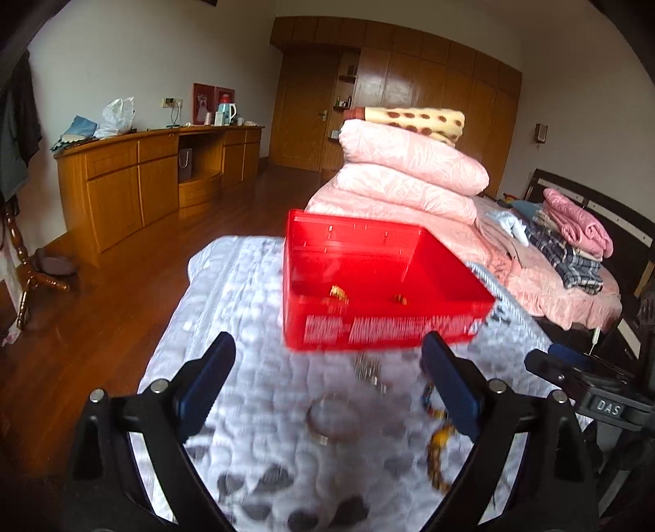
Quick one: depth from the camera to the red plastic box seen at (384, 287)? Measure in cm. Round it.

38cm

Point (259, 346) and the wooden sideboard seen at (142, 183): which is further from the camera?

the wooden sideboard seen at (142, 183)

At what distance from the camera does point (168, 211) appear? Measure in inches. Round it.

59in

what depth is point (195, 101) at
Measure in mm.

1810mm

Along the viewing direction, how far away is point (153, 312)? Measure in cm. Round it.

87cm

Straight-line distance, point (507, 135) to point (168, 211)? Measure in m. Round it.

4.14m

